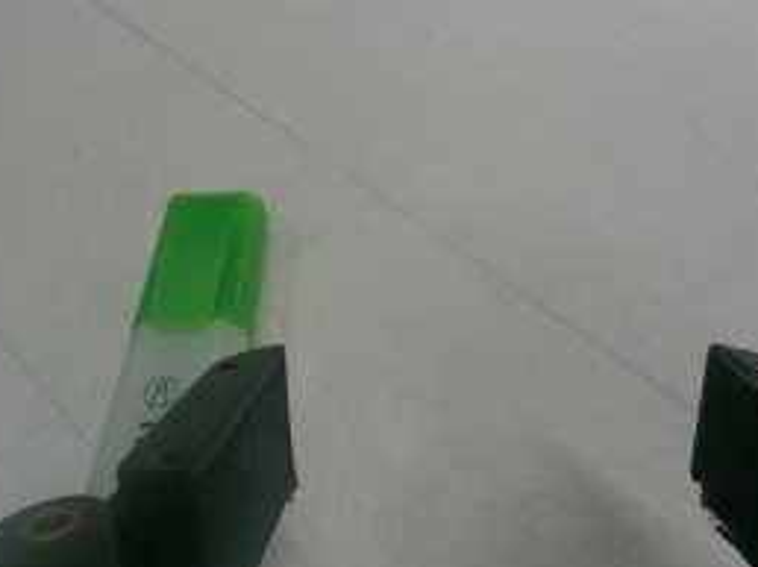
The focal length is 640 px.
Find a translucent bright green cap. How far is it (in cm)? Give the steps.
Location: (201, 289)
Opposite edges: (153, 254), (261, 268)
Apparent span = sqrt((261 - 153)**2 + (268 - 254)**2) = 109 px
True span ~ 2.4 cm
Depth = focal length * true span / apparent span = 640 * 2.4 / 109 = 14.1 cm
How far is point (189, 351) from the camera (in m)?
0.130
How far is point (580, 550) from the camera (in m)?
0.122
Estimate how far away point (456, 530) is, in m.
0.125
